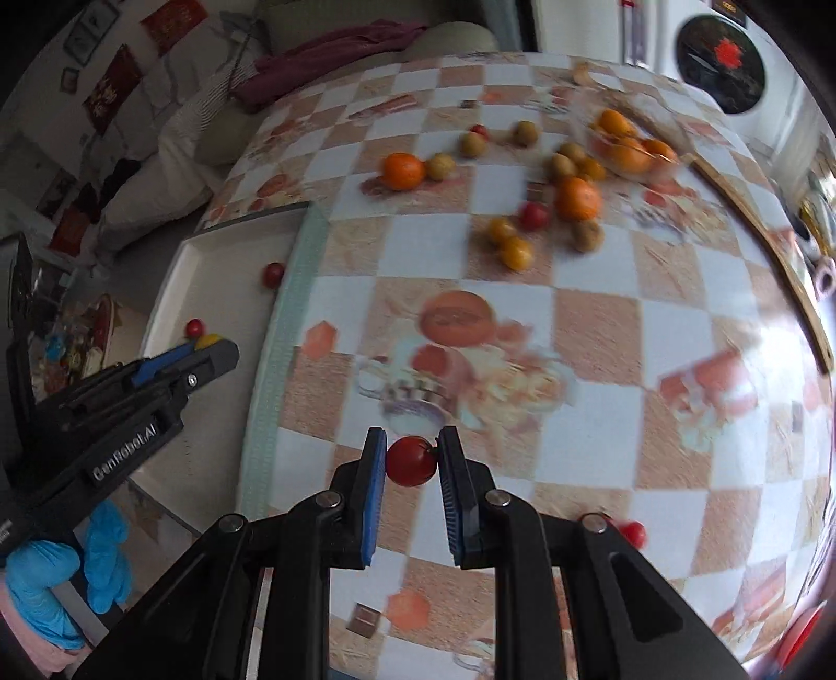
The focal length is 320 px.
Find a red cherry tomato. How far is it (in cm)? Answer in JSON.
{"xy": [410, 462], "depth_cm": 11.4}
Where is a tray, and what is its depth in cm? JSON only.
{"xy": [220, 293], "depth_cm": 29.2}
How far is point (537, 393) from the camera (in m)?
0.186
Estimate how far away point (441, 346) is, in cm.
21.3
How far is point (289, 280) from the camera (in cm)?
22.4
